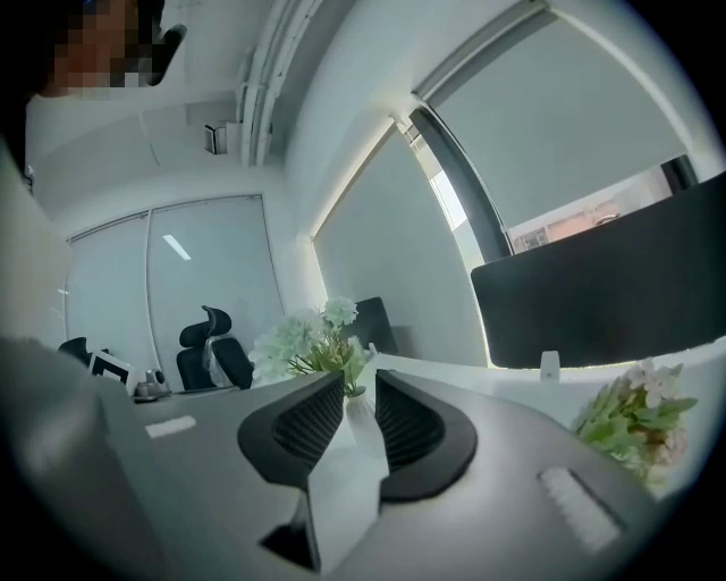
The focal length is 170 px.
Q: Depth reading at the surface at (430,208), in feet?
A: 1.8 ft
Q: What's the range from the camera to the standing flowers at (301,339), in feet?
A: 0.6 ft
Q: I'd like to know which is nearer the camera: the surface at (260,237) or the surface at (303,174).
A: the surface at (303,174)
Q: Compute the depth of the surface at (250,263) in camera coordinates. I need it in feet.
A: 4.4 ft
